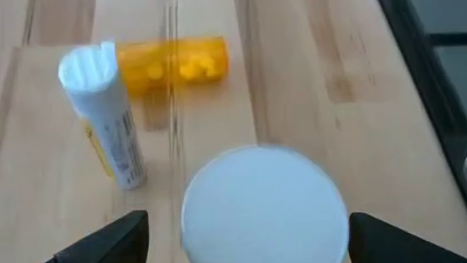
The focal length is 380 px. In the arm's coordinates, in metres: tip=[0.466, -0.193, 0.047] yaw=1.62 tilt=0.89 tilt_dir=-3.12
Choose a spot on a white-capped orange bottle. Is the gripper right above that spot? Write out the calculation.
White-capped orange bottle: pixel (265, 245)
Going straight down, the gripper lands at: (256, 230)
Offset right in the image ≈ 0.001 m
Offset up in the image ≈ -0.008 m
Image right, in the arm's axes = (cos(yaw), sin(yaw)) = (cos(1.62), sin(1.62)) = (-0.049, 0.999)
Image up, in the arm's axes = (-sin(yaw), cos(yaw)) = (-0.999, -0.049)
Move = offset right × image right + offset up × image up = 0.001 × (-0.049, 0.999) + (-0.008) × (-0.999, -0.049) = (0.008, 0.001) m
New position = tip + move = (0.466, -0.193) + (0.008, 0.001) = (0.474, -0.192) m
Distance to move = √(0.008² + 0.001²) = 0.008 m
Lined up (within 0.02 m)? 0.008 < 0.02, so yes
